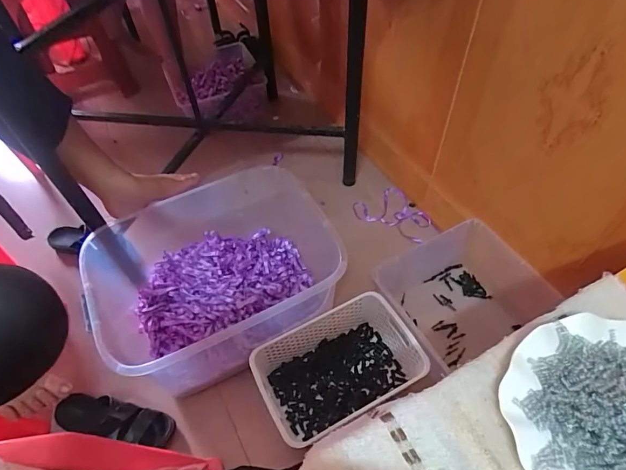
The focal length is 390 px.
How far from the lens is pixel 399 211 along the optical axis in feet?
3.571

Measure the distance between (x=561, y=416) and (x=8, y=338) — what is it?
54.7 cm

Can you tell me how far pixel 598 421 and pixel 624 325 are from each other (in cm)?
10.3

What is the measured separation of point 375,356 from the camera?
2.788 feet

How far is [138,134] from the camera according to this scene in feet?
3.755

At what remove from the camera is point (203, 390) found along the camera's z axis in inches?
32.12

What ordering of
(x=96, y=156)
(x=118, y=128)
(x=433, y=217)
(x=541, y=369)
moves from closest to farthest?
(x=541, y=369) < (x=96, y=156) < (x=433, y=217) < (x=118, y=128)

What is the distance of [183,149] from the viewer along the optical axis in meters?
1.124

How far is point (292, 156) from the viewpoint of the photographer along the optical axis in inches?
47.91

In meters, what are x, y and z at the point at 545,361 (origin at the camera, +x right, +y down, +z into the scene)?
(0.201, 0.110, 0.338)

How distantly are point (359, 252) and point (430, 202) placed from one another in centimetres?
23.1

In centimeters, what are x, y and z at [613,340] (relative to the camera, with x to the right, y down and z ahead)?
(26.5, 9.4, 34.5)

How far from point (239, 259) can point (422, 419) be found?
64.0 centimetres

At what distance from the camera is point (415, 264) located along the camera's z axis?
3.313ft

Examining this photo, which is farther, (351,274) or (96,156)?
(351,274)

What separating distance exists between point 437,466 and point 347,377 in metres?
0.536

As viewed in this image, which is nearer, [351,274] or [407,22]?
[407,22]

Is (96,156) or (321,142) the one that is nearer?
(96,156)

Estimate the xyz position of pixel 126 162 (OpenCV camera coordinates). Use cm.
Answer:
(-59.7, -22.7, 127.8)

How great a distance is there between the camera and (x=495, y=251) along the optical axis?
2.955 ft

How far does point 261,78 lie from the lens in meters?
1.199

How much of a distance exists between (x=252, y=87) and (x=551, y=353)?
1119 mm

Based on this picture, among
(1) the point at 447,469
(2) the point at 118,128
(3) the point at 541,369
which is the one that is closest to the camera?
(1) the point at 447,469
